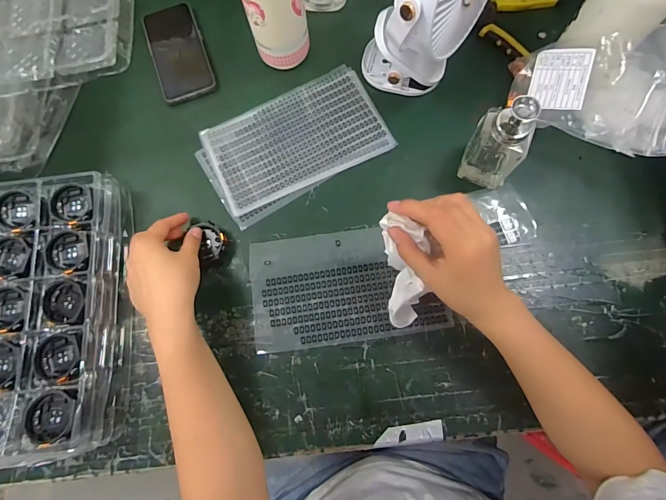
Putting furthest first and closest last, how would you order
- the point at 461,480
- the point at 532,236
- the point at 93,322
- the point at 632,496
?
the point at 461,480 > the point at 532,236 > the point at 93,322 > the point at 632,496

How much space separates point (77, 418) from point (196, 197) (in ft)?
0.892

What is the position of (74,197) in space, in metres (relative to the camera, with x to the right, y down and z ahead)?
(-0.307, -0.062, 0.417)

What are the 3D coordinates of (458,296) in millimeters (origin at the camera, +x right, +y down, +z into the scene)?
(111, 41, 309)

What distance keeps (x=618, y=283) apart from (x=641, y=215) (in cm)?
11.8

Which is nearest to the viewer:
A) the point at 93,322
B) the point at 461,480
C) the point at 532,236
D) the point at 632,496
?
the point at 632,496

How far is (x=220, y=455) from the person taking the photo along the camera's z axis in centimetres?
32.6

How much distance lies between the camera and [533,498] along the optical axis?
1.020m

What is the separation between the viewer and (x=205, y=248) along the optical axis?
0.425m

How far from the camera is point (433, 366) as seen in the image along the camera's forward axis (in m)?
0.390

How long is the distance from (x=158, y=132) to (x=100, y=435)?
0.381m

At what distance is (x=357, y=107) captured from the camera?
1.555 feet

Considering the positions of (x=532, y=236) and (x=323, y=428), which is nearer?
(x=323, y=428)

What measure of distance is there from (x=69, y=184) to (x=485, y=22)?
1.928 feet

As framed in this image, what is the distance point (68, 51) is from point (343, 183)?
0.328 metres

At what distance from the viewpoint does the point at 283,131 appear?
1.537ft

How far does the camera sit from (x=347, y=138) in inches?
18.18

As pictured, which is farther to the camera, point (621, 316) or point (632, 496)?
point (621, 316)

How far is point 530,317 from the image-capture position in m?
0.329

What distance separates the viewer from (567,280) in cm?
40.9

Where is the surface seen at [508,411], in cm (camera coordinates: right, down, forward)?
(18.8, 17.3, 37.5)

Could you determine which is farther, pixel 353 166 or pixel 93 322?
pixel 353 166

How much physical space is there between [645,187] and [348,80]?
0.410 meters
